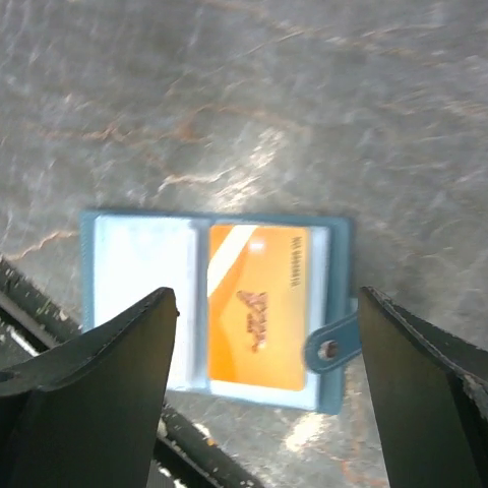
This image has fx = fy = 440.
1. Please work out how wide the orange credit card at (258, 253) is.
0.053 metres
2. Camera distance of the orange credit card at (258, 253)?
0.229 metres
